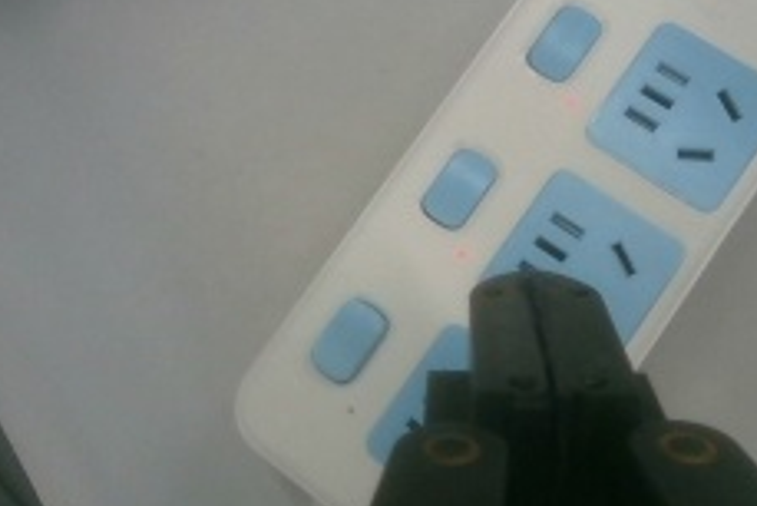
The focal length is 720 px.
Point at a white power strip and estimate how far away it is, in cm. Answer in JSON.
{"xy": [586, 167], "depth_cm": 16.0}
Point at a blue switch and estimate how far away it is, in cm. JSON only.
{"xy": [352, 338], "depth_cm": 15.8}
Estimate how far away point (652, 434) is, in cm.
7.3
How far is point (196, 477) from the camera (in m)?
0.19
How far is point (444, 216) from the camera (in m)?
0.16
